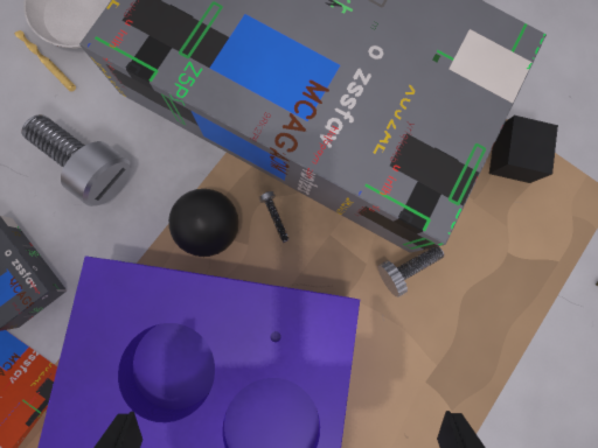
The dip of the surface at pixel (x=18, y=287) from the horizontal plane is 0 deg.
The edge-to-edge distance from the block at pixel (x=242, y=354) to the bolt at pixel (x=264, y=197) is 0.028 m.
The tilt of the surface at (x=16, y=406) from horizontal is 13 deg.
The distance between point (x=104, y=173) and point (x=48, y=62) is 0.107 m.
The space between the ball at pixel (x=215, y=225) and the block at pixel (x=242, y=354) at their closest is 0.010 m.
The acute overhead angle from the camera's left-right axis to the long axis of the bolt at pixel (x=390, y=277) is 29 deg.
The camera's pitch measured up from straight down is 9 deg.
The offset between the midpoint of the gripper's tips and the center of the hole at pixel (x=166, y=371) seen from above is 0.064 m.
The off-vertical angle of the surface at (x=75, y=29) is 90 deg.
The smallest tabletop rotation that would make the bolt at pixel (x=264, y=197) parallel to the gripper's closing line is 66 deg.
